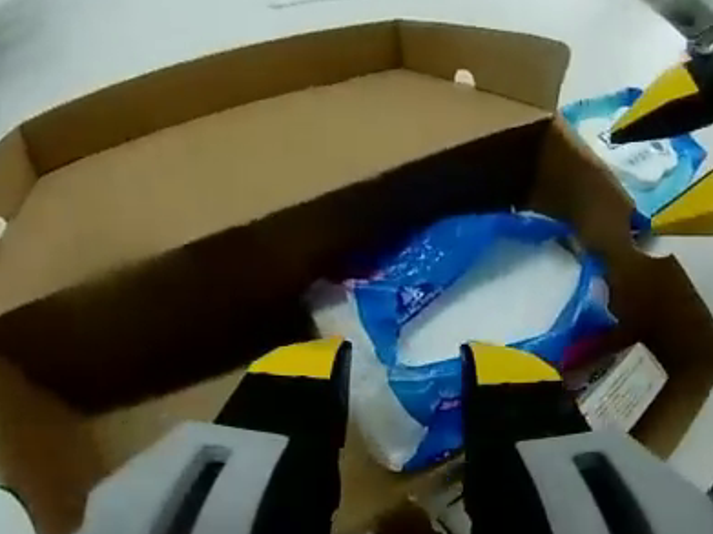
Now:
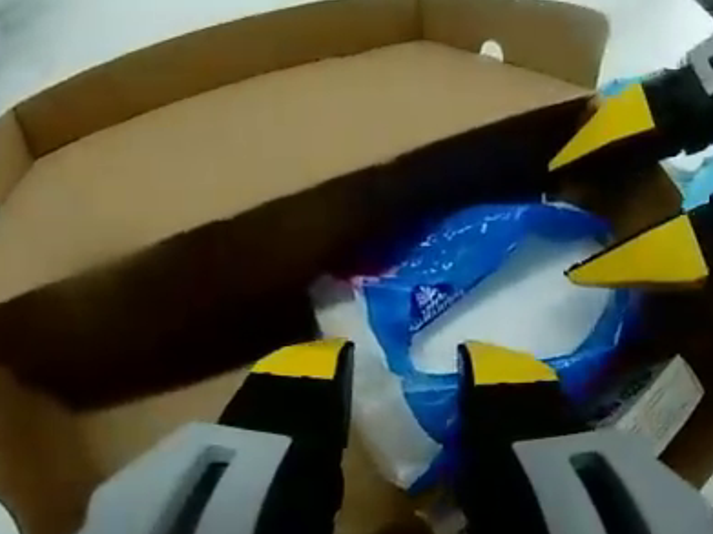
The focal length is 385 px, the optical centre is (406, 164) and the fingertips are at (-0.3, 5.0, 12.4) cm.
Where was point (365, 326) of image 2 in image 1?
[357, 324]
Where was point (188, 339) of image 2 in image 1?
[191, 341]
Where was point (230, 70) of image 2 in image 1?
[224, 97]
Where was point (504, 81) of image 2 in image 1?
[475, 105]
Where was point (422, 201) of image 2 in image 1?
[404, 213]
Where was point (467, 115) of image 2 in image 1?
[444, 136]
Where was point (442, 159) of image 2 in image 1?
[420, 176]
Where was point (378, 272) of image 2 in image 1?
[368, 275]
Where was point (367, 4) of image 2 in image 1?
[349, 36]
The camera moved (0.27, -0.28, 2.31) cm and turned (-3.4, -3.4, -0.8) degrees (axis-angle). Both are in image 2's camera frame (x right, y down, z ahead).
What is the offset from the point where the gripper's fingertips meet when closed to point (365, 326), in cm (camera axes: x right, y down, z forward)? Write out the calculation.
Same point in image 1: (357, 324)
Lens distortion: small
Without the rotation = (357, 324) rotated by (3.4, 3.4, 0.8) degrees = (379, 296)
Shift in y = 296 - 326 = -30 px
Pixels from centre = 296 - 164 = 132 px
Depth = (focal length * move down - pixels from centre * move ahead) / shift = (385 * (-0.28) - 132 * 2.31) / (-30) = (-107.8 - 304.92) / (-30) = -412.72 / (-30) = 13.8 cm
Right of the camera ≈ -1.6 cm
Down from the camera ≈ 6.2 cm
From the fingertips = (right, down, depth) - fingertips = (-1.6, 6.2, 13.8) - (-0.3, 5.0, 12.4) = (-1.3, 1.2, 1.4) cm
Between the fingers? maybe
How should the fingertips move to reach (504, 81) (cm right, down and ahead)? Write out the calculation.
Same point in image 1: (475, 105)
Lens distortion: small
Without the rotation = (475, 105) rotated by (3.4, 3.4, 0.8) degrees = (501, 82)
Shift in x = 501 - 504 = -3 px, too small to triangulate
Depth ≈ 17.1 cm
Right of the camera ≈ 4.5 cm
Down from the camera ≈ -3.9 cm
From the fingertips = (right, down, depth) - fingertips = (4.5, -3.9, 17.1) - (-0.3, 5.0, 12.4) = (4.8, -8.9, 4.7) cm
Between the fingers? no
